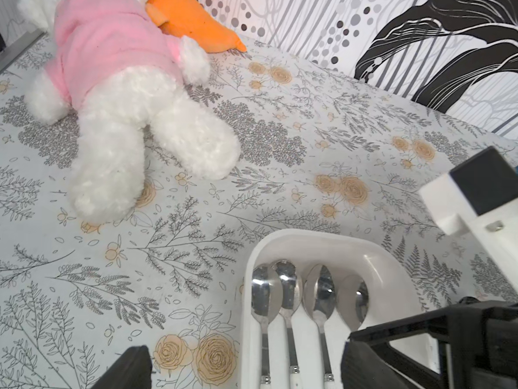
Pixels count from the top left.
1. How far should I advance the hand so its fingertips are level with the silver spoon seen at column 319, row 288?
15.8 cm
2. How far across, left or right, is the silver spoon seen at column 319, row 288 from the jaws?
right by 7.7 cm
